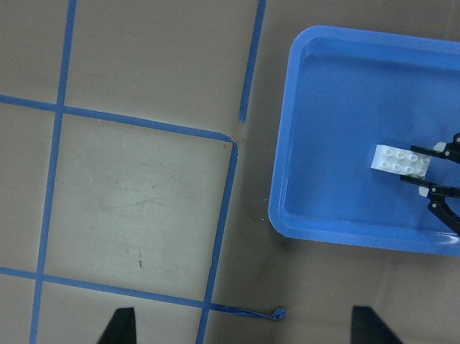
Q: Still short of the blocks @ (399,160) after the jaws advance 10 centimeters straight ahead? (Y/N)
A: Y
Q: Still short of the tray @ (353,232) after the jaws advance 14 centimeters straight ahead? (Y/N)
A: Y
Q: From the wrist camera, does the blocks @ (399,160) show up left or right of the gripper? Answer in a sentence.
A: To grasp the blocks @ (399,160), the jaws have to slide right.
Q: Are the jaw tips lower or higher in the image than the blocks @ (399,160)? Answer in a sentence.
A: The jaw tips are lower in the image.
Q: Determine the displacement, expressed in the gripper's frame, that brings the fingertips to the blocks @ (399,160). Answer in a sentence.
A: The hand-frame displacement from the fingertips to the blocks @ (399,160) is 221 millimeters to the right, 57 millimeters up and 301 millimeters forward.
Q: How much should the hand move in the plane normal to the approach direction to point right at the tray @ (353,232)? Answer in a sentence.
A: The in-plane displacement from the gripper axis to the tray @ (353,232) amounts to 167 millimeters to the right and 39 millimeters down.
